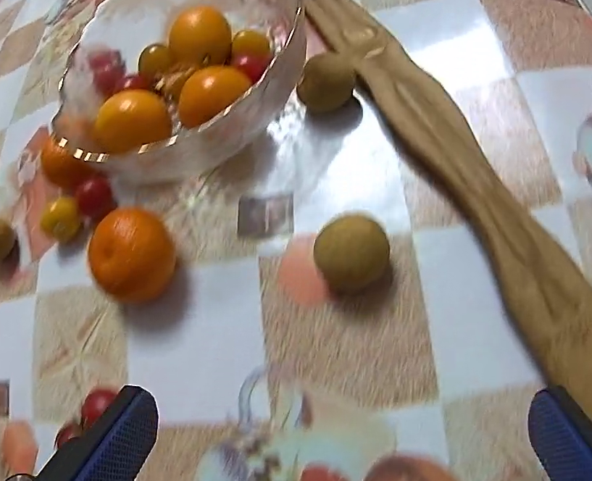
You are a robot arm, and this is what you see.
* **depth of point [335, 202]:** 182 millimeters
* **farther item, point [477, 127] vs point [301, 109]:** point [301, 109]
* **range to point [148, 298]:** 173 millimeters
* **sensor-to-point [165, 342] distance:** 178 millimeters
